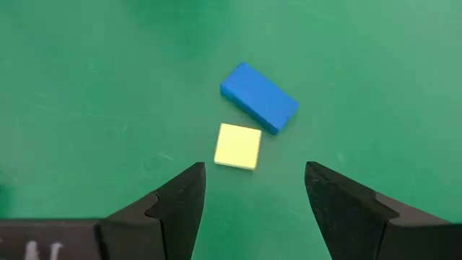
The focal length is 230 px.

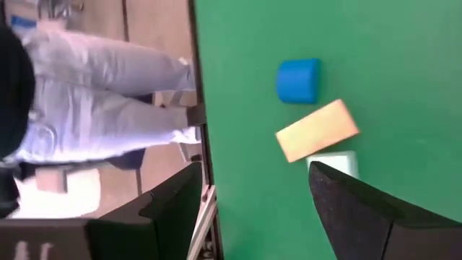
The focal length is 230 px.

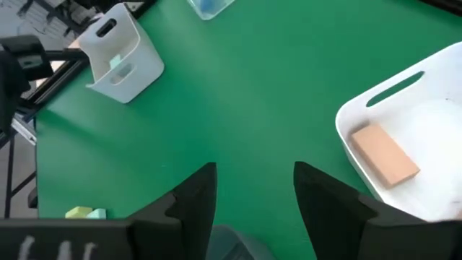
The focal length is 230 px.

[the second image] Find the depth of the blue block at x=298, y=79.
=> about 19.7 cm
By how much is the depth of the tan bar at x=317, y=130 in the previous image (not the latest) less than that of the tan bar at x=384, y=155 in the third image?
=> 3.2 cm
